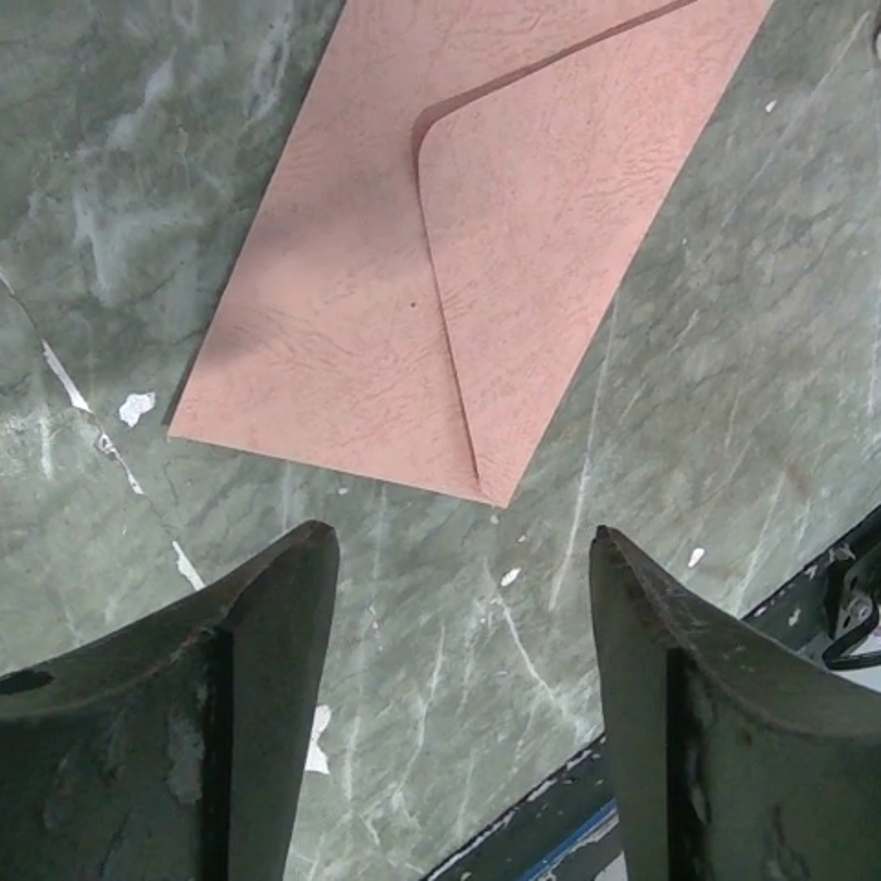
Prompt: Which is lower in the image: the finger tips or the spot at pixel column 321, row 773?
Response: The spot at pixel column 321, row 773.

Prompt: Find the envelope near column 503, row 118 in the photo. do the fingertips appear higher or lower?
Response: Lower.

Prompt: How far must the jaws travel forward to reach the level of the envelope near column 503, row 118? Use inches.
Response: Around 3.9 in.

